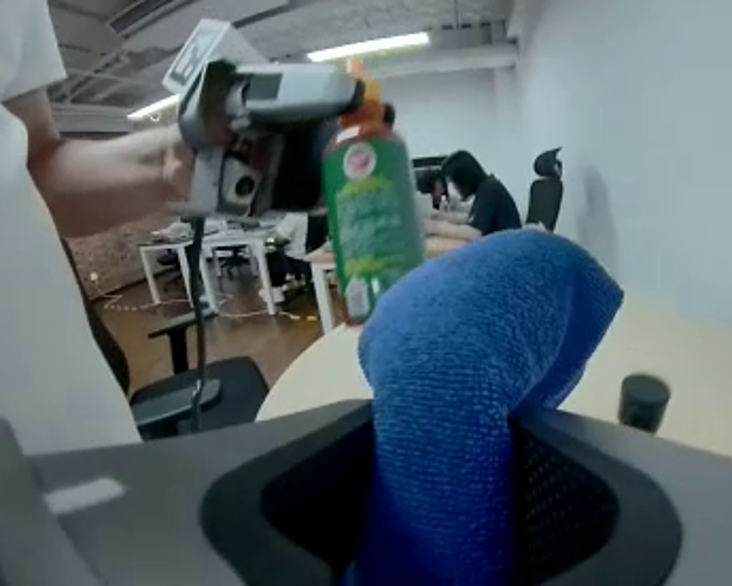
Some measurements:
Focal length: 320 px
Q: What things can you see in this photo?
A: There is a blue cloth, a green bottle with an orange top, a handheld gripper device, desks, office chairs, a small dark cylinder and people.
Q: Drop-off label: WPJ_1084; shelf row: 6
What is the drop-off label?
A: The drop-off label is WPJ_1084.
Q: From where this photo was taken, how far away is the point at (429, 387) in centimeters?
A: Approximately 8.4 centimeters.
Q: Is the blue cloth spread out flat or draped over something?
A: The blue cloth is draped over something.
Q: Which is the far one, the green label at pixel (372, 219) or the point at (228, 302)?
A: That's the point at (228, 302).
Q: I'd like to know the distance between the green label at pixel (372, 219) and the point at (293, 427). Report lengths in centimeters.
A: The distance is about 11.3 centimeters.
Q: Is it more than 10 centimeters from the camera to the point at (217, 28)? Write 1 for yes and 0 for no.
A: 1
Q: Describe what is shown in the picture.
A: In an office, someone's arm is next to a gripper device near a green bottle, while a blue cloth hangs over a dark surface in front and a person sits at a desk in the background.
